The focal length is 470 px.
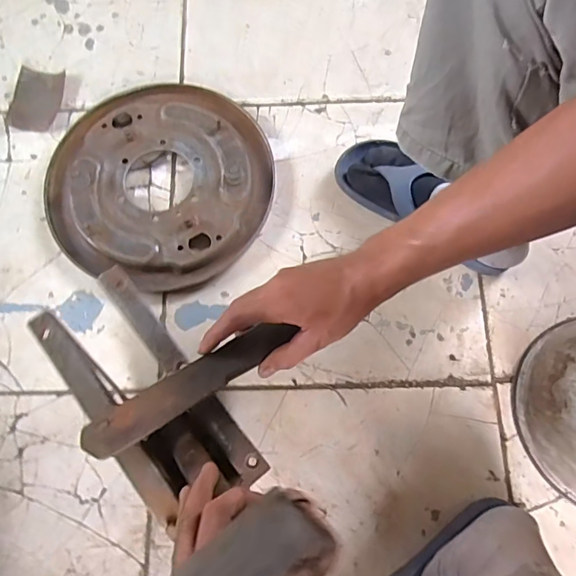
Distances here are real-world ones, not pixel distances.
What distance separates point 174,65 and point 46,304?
1.275 ft

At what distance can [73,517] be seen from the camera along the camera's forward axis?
52.8cm

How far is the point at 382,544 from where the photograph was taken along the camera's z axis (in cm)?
51.1

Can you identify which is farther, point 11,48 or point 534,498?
point 11,48

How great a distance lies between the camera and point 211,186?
61.7 centimetres

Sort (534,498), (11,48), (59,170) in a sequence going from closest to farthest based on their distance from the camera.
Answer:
(534,498) < (59,170) < (11,48)

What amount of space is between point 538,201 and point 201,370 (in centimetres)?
27.3

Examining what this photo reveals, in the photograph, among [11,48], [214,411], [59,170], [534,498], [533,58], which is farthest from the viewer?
[11,48]

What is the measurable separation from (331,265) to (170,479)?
0.762 ft

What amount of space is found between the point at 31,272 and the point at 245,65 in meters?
0.415

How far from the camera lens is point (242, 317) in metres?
0.372

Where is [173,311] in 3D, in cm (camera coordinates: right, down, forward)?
(-14.4, 3.0, 59.0)

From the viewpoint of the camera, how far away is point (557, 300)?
59.2 centimetres

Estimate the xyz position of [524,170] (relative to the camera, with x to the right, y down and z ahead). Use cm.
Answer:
(14.4, -7.1, 28.5)

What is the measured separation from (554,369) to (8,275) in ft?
2.164

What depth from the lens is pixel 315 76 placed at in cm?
68.9

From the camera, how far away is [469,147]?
0.446 metres

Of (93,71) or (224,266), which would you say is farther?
(93,71)

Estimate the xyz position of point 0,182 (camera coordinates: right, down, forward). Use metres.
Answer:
(-0.394, -0.144, 0.641)

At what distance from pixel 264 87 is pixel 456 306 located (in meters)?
0.409

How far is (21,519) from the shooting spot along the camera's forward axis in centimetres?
52.8

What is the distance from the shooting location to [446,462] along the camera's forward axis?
0.535 m
